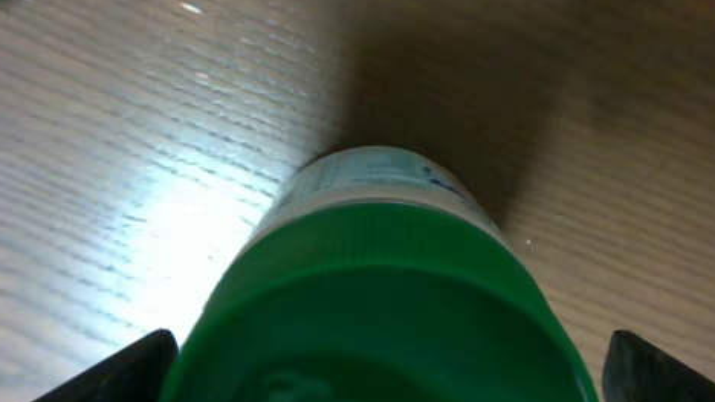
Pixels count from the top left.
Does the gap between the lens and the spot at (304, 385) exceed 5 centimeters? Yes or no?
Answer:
Yes
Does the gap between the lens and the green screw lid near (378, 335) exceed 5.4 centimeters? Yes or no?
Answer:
Yes
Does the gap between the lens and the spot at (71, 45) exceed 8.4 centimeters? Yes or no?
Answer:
Yes
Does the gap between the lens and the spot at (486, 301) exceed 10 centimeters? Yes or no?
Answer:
No
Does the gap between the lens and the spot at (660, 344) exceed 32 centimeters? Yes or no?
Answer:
No
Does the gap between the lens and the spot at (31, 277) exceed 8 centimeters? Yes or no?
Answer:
Yes
